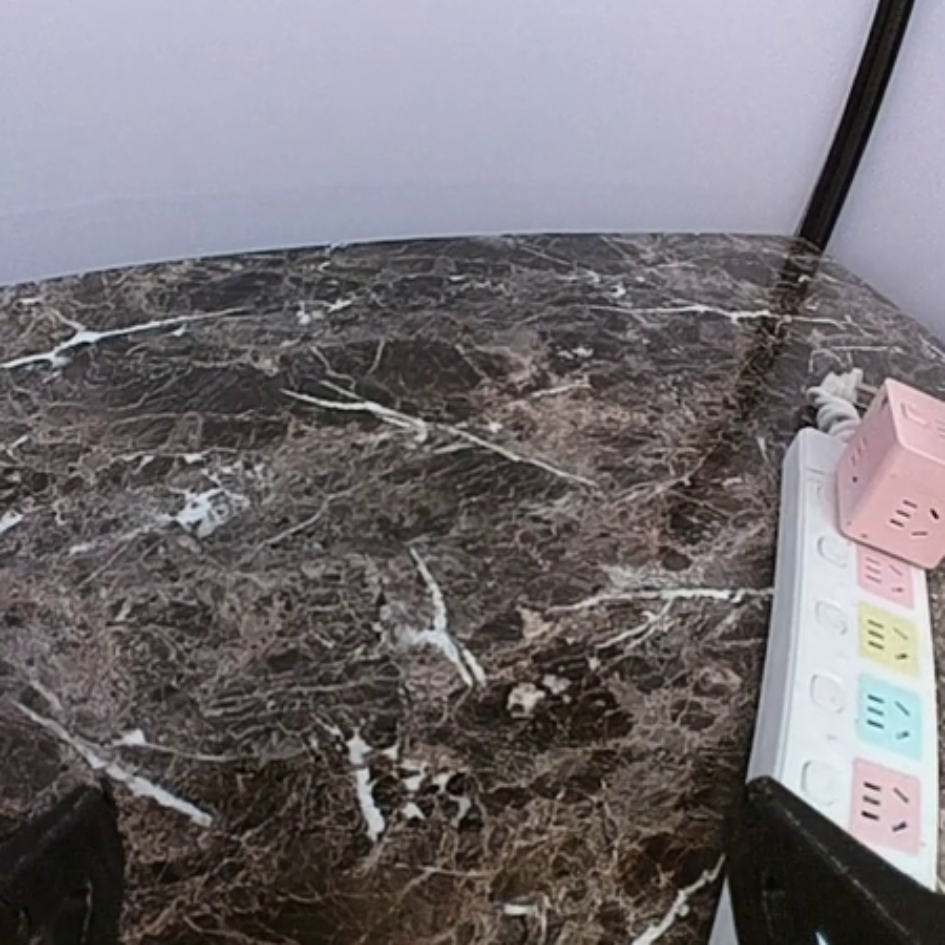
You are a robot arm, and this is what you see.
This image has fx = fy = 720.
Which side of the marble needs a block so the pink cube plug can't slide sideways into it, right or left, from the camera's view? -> right
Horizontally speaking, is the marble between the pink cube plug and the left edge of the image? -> yes
